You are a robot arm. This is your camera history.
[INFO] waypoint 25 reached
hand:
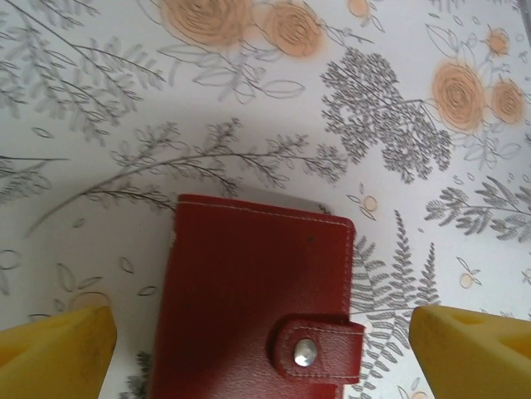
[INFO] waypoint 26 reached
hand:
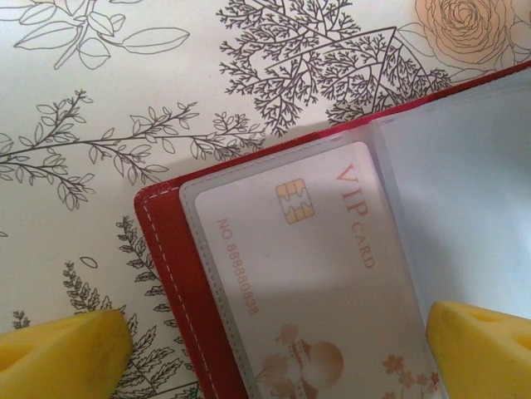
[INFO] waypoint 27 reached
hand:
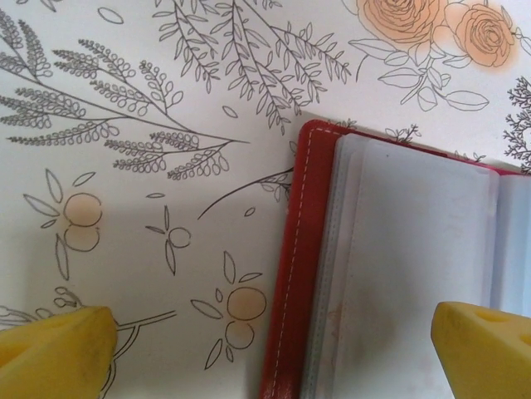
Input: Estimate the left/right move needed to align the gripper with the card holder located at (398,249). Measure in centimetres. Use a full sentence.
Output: For the fingers to line up with the card holder located at (398,249), the hand should shift 4.2 cm to the right.
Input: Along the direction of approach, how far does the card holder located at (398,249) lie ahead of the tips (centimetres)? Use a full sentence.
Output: In the gripper's forward direction, the gap from the tips to the card holder located at (398,249) measures 2.1 cm.
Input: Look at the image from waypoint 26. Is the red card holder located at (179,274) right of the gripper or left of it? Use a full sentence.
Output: Relative to the gripper, the red card holder located at (179,274) is on the left.
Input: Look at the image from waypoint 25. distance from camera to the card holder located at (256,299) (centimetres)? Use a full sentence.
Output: The camera sees the card holder located at (256,299) at a depth of 11.6 cm.
